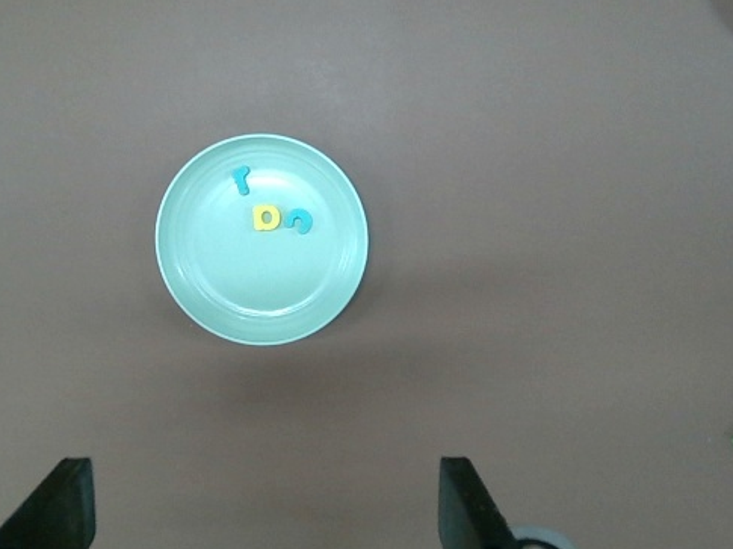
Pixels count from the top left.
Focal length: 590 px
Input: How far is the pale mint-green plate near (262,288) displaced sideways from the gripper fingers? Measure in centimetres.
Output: 3.2 cm to the left
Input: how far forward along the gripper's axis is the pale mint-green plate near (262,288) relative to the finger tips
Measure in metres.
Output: ~0.404 m
